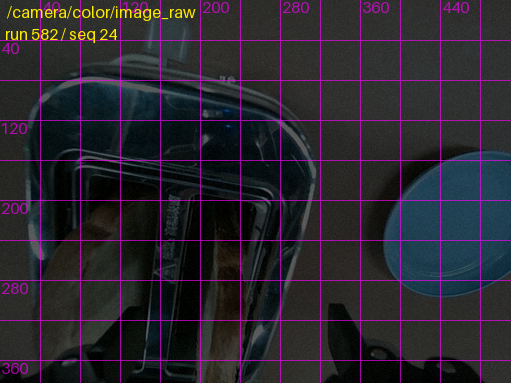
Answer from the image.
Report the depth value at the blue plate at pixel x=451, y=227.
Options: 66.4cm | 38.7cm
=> 38.7cm
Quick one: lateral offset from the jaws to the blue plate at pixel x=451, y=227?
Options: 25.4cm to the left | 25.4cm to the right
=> 25.4cm to the right
